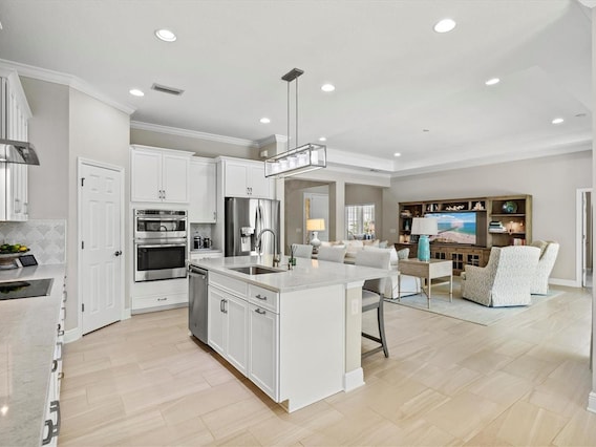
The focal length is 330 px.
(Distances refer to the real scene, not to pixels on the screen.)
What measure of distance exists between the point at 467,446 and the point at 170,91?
14.1 feet

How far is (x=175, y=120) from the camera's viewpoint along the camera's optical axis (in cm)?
503

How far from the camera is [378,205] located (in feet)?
35.1

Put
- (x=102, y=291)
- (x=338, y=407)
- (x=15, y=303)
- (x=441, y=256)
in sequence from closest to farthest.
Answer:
(x=15, y=303) < (x=338, y=407) < (x=102, y=291) < (x=441, y=256)

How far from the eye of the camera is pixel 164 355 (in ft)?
10.9

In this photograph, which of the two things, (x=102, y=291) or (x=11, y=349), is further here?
(x=102, y=291)

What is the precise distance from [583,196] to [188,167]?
7.18m

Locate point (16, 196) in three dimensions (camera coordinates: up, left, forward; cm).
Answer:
(23, 239, 294)

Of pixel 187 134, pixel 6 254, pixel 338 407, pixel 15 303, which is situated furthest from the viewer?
pixel 187 134

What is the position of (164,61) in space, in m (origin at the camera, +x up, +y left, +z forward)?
(1.55, 1.28, 3.26)

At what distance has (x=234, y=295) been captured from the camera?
278 centimetres

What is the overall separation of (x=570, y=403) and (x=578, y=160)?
18.7 ft

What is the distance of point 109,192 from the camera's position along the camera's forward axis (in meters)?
4.24

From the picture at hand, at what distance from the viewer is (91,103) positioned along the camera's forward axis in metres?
3.96

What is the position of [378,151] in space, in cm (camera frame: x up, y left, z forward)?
(170, -191, 782)

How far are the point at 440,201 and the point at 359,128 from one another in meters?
3.68

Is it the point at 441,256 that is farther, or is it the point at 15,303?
the point at 441,256

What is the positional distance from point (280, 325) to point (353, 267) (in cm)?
116

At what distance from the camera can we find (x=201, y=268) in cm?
344

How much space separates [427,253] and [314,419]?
3.83 m

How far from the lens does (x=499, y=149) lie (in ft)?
22.8

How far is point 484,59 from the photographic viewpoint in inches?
120

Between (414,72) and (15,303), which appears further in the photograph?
(414,72)
